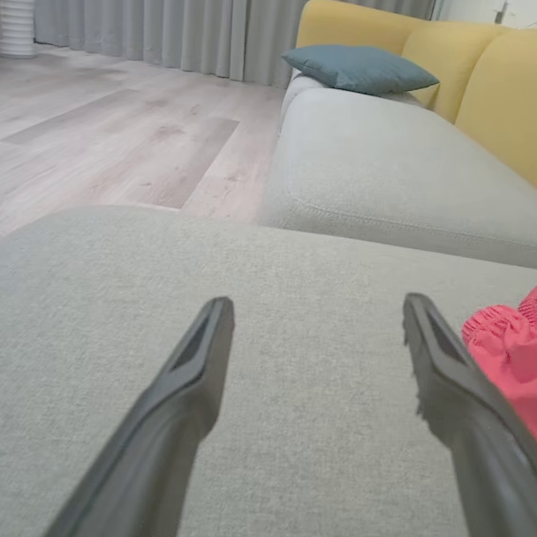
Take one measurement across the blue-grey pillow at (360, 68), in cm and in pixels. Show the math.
True span ~ 64.0 cm
Endpoints: (282, 57), (437, 80)
Span in the image = sqrt((437 - 282)**2 + (80 - 57)**2) = 157 px
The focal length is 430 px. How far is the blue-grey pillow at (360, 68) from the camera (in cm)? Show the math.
Distance = focal length * true span / span in the image = 430 * 64.0 / 157 = 175.3 cm
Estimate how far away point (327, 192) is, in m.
0.657
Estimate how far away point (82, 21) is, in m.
3.289
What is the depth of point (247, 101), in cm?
285.9
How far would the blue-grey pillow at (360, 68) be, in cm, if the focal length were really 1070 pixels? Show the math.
Distance = focal length * true span / span in the image = 1070 * 64.0 / 157 = 436.2 cm
